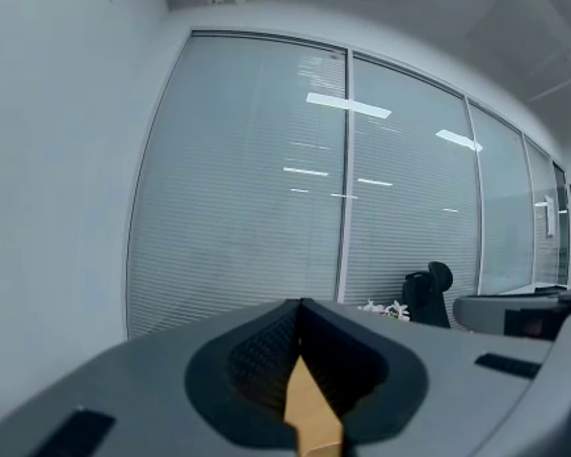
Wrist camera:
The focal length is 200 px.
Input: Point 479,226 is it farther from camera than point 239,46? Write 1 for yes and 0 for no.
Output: 1
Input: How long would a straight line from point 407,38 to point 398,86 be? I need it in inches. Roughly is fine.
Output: 24 inches.
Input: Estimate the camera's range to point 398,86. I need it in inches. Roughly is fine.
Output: 38 inches.
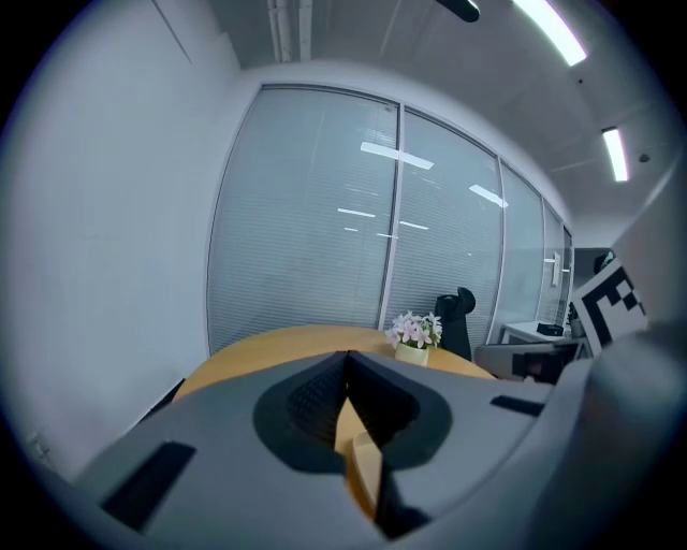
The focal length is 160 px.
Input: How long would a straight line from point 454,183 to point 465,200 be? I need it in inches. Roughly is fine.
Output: 6 inches.
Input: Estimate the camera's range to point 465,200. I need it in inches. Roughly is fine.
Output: 38 inches.
